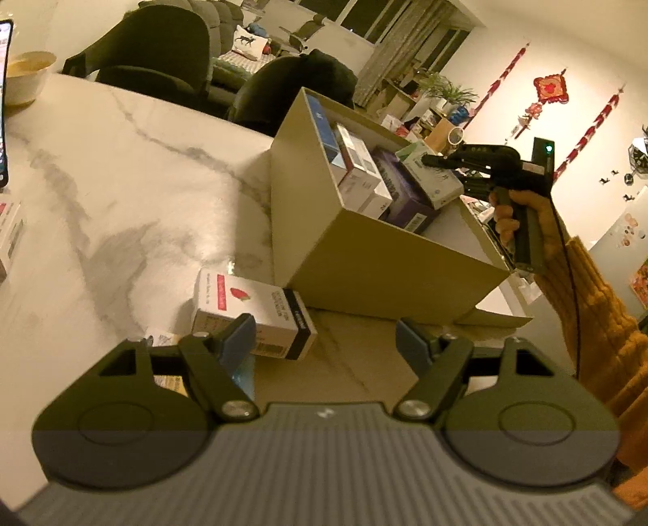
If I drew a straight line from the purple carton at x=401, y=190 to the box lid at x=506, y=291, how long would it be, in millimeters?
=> 332 mm
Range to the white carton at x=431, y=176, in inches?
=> 15 in
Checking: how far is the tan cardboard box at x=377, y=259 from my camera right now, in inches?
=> 9 in
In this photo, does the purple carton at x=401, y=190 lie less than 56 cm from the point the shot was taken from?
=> Yes
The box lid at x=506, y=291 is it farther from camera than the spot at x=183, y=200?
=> Yes
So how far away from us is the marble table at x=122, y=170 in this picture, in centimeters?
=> 25 cm
